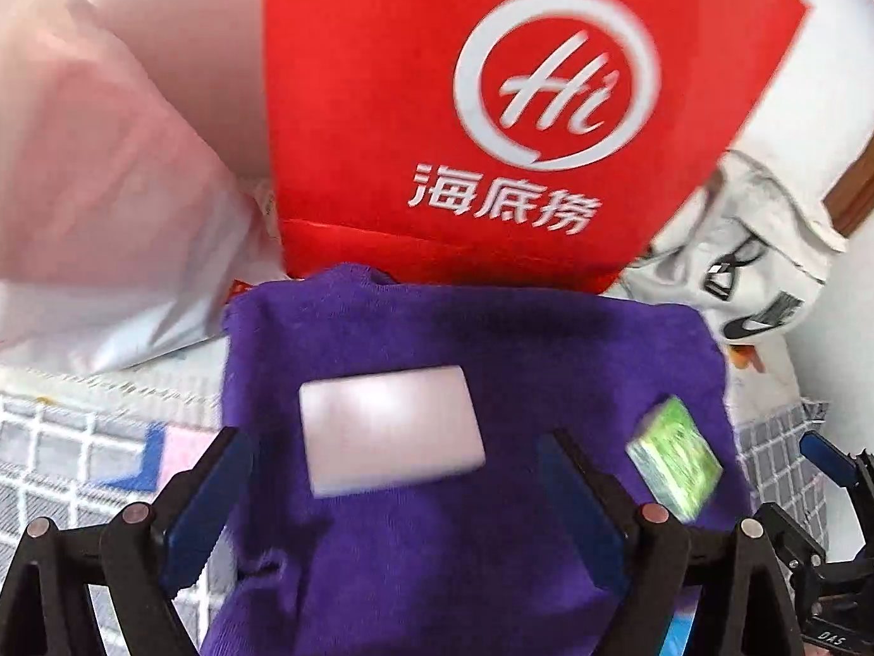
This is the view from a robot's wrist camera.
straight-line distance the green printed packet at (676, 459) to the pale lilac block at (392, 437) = 19.0cm
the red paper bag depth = 11.8cm
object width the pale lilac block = 5.3cm
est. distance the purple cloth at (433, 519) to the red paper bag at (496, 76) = 20.1cm
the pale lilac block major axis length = 7.9cm
